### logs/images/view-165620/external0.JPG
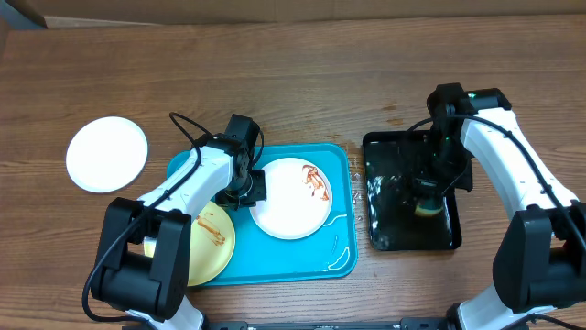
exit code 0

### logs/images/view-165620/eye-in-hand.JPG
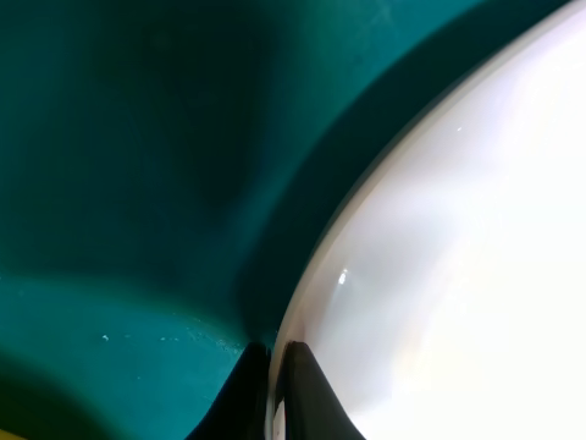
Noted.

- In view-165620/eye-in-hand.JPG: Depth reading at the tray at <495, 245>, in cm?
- 9.7 cm
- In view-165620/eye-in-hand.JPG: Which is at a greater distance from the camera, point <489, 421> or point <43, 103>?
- point <489, 421>
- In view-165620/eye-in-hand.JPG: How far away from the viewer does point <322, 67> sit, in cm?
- 7.6 cm
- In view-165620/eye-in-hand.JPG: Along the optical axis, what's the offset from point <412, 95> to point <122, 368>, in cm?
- 2.0 cm
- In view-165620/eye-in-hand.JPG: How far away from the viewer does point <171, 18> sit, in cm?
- 6.8 cm
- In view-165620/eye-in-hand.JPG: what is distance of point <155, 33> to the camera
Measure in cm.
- 6.9 cm
